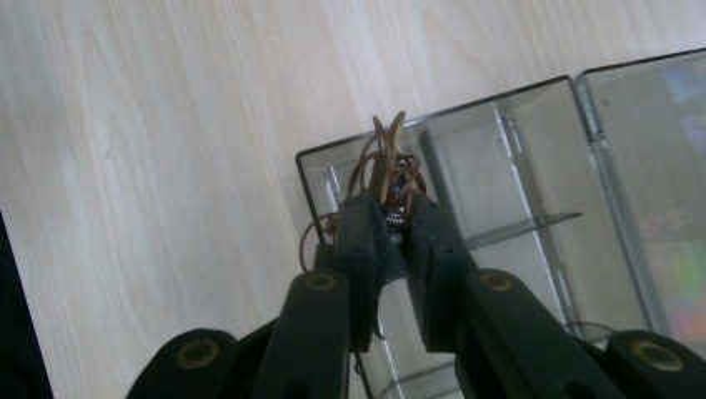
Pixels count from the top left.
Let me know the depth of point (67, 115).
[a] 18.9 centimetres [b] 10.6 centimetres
a

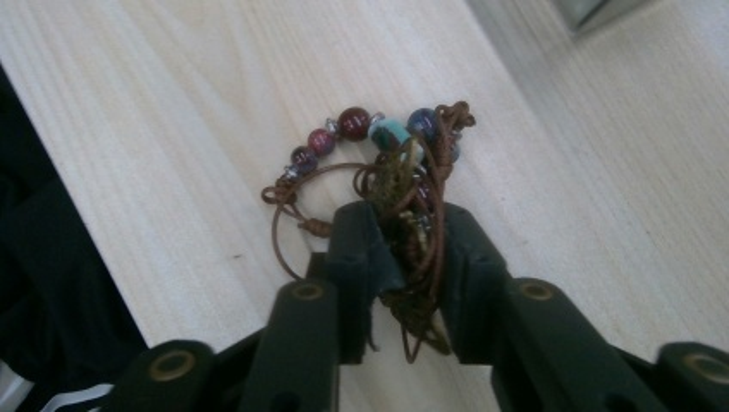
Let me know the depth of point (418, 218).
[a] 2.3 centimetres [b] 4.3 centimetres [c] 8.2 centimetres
c

